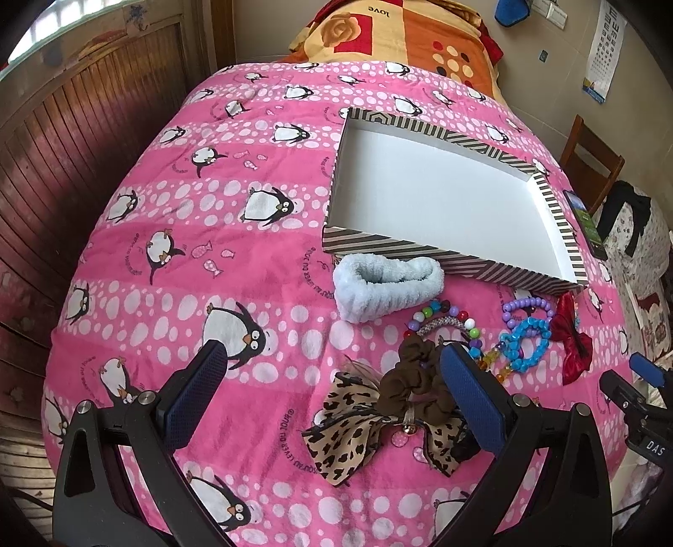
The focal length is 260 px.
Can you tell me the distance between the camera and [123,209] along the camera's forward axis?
0.23 meters

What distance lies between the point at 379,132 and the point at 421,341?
30.2cm

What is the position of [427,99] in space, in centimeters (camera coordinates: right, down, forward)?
(18.3, -34.6, 39.7)

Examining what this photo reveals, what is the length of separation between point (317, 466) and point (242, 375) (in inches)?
3.35

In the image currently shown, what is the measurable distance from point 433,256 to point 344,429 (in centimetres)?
15.3

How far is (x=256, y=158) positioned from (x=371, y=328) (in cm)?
23.8

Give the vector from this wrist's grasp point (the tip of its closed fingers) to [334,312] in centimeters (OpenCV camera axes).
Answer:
(0.1, -0.6, 7.5)

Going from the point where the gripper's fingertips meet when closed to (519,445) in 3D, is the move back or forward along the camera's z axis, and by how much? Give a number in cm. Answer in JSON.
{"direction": "back", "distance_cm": 8.7}

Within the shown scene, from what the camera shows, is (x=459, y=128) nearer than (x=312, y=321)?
No

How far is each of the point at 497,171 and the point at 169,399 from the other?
0.47 m

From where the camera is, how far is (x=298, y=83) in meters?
0.39

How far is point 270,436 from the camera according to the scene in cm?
15.5

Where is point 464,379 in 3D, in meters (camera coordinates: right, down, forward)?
(0.050, 0.040, 0.085)

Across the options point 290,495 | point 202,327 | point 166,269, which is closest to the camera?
point 290,495

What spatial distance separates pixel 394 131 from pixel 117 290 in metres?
0.40

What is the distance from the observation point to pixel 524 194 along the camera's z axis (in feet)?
1.05

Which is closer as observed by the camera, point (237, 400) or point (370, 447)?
point (370, 447)

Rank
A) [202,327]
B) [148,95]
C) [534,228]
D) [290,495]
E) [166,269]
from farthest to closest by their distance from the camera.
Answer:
[148,95], [534,228], [166,269], [202,327], [290,495]

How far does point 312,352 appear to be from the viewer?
189 mm

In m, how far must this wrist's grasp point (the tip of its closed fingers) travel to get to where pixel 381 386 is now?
0.05

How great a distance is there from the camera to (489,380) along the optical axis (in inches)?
2.99

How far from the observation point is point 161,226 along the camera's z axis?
0.746 feet

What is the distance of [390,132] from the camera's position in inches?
13.03

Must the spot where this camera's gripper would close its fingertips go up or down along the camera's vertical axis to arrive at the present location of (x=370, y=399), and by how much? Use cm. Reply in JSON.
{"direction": "down", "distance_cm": 5.4}

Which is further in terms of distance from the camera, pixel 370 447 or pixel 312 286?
pixel 312 286

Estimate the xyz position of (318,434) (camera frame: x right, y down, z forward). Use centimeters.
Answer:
(-1.0, 10.0, 14.2)

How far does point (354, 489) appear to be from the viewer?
0.456 ft
